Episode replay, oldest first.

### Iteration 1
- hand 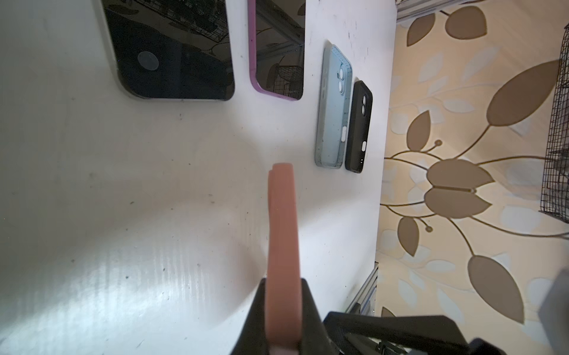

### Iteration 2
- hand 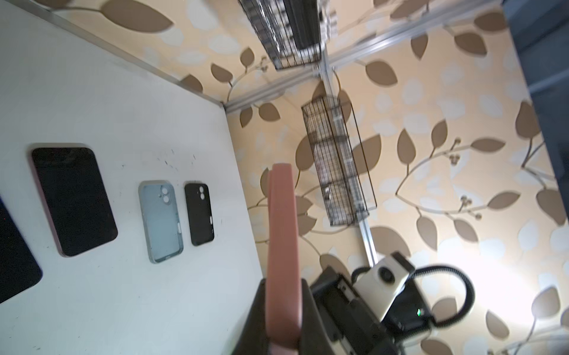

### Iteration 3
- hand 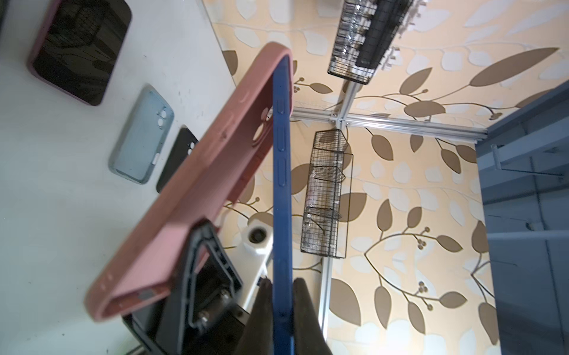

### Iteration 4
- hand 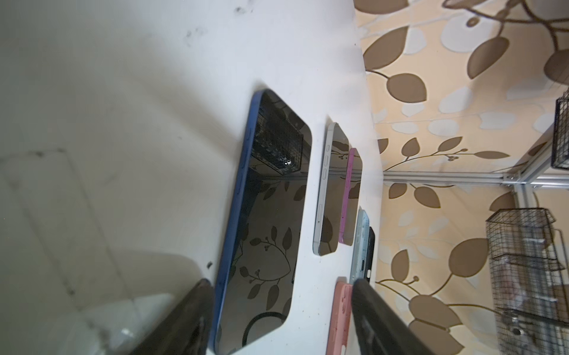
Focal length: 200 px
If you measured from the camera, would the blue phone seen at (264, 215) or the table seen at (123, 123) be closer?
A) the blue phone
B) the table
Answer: B
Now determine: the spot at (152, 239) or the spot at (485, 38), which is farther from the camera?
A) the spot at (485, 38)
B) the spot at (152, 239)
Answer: A
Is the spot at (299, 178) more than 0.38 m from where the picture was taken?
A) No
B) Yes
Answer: A
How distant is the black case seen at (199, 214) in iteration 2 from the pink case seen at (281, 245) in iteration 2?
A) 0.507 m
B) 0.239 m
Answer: A
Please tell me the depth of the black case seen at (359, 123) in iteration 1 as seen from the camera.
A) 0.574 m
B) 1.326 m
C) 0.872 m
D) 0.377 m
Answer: D
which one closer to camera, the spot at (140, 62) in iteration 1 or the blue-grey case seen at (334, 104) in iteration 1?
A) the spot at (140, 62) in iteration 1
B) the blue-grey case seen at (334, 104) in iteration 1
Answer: A
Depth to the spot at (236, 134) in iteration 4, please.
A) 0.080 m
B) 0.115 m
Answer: B
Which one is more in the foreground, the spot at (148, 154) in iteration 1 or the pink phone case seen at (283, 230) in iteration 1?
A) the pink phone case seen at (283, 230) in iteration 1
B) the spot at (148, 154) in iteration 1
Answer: A
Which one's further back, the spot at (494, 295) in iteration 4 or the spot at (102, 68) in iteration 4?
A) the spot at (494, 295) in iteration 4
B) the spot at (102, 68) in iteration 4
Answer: A
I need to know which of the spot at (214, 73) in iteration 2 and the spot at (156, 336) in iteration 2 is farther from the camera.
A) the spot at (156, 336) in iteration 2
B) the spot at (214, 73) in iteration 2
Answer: B
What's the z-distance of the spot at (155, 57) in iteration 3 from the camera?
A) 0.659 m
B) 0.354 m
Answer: B
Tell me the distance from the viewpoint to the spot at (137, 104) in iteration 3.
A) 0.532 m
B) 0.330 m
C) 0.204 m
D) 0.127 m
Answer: B
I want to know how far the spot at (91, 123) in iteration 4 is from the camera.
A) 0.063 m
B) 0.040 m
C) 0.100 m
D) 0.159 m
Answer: A
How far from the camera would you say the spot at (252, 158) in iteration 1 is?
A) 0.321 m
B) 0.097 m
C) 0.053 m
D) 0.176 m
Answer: D
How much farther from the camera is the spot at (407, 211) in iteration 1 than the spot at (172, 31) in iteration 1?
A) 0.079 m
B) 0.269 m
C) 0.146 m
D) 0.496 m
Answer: D
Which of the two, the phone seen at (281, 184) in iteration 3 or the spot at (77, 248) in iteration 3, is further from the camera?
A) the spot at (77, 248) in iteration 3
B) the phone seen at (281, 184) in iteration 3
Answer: A
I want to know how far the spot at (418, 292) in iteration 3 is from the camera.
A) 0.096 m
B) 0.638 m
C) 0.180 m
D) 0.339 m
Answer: B
